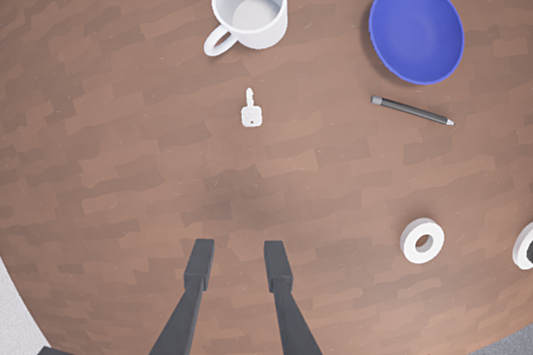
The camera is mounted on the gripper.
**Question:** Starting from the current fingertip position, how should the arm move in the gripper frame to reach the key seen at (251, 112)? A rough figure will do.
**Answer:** Right: 1 centimeter; up: 7 centimeters; forward: 25 centimeters

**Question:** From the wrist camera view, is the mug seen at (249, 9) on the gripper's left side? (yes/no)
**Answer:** No

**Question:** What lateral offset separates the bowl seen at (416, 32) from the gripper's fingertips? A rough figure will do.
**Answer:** Right: 23 centimeters

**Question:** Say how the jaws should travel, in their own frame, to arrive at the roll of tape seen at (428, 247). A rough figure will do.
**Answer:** Right: 28 centimeters; down: 12 centimeters; forward: 21 centimeters

